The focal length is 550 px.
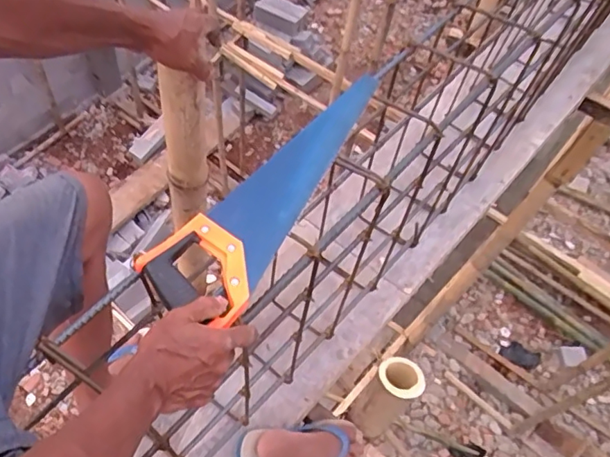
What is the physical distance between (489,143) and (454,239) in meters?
0.304

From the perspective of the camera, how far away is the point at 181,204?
912 millimetres

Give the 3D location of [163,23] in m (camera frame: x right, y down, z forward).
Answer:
(-0.158, -0.227, 0.609)

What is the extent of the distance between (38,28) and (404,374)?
0.713 m

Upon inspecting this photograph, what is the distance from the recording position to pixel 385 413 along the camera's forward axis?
95.7 centimetres

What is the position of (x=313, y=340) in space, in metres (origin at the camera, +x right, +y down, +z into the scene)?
(0.016, 0.229, 1.116)

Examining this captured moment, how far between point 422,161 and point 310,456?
0.789m

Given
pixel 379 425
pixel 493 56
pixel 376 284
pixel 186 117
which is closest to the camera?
pixel 186 117

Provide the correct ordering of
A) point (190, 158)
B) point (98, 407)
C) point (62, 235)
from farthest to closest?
point (190, 158), point (62, 235), point (98, 407)

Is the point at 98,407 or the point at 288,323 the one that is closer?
the point at 98,407

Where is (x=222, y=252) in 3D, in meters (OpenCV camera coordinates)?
(-0.091, 0.026, 0.595)

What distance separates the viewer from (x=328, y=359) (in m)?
1.096

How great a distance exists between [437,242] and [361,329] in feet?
0.996

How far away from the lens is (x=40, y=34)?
456 mm

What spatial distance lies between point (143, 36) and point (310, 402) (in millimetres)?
727

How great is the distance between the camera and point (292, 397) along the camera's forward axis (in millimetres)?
1033

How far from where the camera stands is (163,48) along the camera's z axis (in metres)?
0.610

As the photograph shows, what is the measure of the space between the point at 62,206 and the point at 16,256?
0.090m

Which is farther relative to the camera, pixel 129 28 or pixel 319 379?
pixel 319 379

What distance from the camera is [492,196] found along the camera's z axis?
1342 millimetres

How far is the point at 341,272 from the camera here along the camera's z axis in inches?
46.78

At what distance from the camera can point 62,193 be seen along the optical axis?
64.2 cm

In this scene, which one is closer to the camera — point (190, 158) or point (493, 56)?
point (190, 158)
